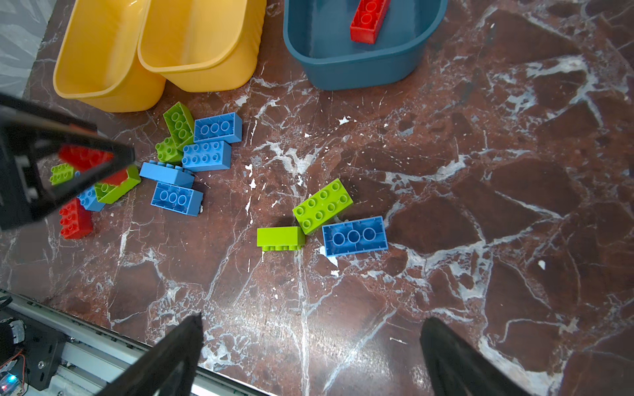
**Question:** If a scanner read the photo column by column starting from the right, which would it reach first: the blue lego at (x=208, y=155) or the blue brick at (x=353, y=237)?
**Answer:** the blue brick

**Question:** In the image, which direction should the blue lego at (x=208, y=155) be nudged to increase its distance from the green brick at (x=320, y=208), right or left?
**Answer:** left

